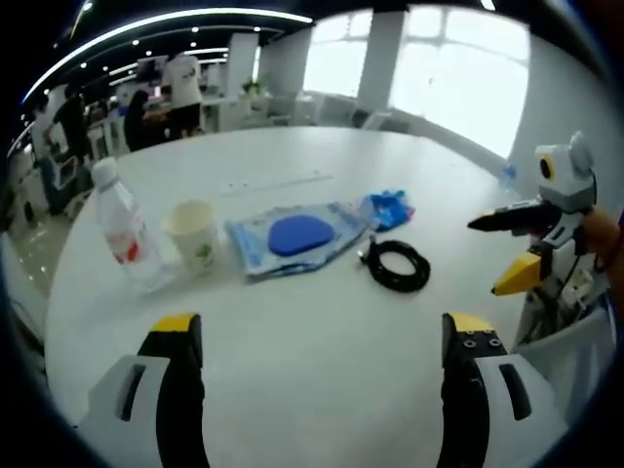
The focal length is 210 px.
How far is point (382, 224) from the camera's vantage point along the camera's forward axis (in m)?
0.379

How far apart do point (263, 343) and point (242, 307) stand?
5.3 centimetres

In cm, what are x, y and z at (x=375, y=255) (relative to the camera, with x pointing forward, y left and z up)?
(30.4, -8.4, -4.1)

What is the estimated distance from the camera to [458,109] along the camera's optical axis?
162.7 cm

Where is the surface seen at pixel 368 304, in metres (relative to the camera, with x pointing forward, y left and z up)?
(0.250, -0.061, -0.098)

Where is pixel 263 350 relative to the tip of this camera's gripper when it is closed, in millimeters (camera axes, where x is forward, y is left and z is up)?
(61, 57, -78)

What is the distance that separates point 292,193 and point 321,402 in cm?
38.6

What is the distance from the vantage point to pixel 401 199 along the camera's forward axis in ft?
1.444

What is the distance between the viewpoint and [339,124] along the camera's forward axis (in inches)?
91.87

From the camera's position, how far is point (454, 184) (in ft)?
2.330

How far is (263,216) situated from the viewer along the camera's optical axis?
13.20 inches

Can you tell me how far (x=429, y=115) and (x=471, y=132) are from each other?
22.41 inches

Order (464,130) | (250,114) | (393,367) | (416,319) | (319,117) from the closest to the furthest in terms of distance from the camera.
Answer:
(393,367) < (416,319) < (464,130) < (319,117) < (250,114)

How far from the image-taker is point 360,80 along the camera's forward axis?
251.0 centimetres

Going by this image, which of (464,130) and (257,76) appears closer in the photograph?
(464,130)

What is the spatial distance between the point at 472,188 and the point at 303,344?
944mm

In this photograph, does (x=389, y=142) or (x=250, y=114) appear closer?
(x=389, y=142)

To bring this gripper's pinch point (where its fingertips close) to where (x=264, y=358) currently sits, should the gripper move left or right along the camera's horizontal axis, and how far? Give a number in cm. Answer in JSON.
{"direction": "left", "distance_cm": 5.5}

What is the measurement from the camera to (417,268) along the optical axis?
0.304 m

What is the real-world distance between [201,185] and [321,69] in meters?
3.969

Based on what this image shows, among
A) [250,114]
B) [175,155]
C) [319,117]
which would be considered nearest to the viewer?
[175,155]

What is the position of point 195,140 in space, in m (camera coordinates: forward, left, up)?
(0.700, 0.526, 0.369)

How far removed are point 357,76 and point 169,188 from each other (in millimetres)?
3295

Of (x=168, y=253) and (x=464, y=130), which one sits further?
(x=464, y=130)

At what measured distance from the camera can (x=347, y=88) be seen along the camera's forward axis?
282.2cm

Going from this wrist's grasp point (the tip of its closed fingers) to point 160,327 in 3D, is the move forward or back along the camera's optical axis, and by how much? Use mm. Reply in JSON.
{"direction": "back", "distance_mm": 55}

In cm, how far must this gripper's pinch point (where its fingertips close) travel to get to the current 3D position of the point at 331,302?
13.1
